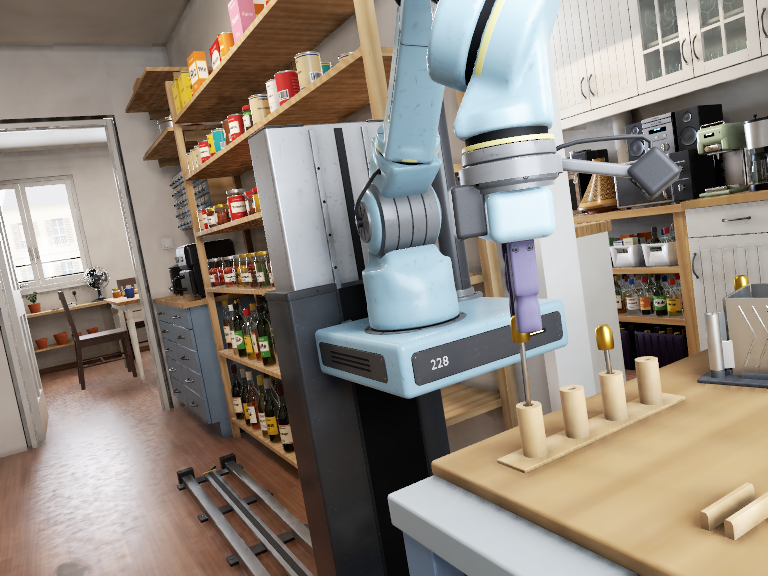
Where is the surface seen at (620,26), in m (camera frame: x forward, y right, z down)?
(3.105, 1.235, -1.366)

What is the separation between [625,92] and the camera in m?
3.152

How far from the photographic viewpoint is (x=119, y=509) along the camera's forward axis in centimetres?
257.8

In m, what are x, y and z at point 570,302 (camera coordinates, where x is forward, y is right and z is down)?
(1.487, 0.466, 0.036)

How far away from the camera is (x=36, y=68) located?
375.6 cm

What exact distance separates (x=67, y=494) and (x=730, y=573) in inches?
126.06

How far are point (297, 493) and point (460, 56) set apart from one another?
232.9cm

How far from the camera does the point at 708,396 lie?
502 millimetres

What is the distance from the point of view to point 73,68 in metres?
3.860

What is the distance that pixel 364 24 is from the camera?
1.385 m

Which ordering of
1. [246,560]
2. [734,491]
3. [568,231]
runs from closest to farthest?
[734,491], [568,231], [246,560]

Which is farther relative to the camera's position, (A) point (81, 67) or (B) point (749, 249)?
(A) point (81, 67)

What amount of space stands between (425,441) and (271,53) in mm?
1667

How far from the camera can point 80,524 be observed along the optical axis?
2.489 metres

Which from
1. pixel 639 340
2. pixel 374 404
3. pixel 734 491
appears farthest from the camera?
pixel 639 340

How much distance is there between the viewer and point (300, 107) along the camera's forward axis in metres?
1.863

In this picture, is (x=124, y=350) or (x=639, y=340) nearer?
(x=639, y=340)

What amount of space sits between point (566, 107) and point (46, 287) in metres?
6.012

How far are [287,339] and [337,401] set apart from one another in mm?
146

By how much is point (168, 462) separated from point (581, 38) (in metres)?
3.205

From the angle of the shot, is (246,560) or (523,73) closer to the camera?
(523,73)

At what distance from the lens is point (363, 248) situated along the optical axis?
3.669 feet

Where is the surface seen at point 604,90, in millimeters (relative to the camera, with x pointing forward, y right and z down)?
(3261, 1210, -1083)
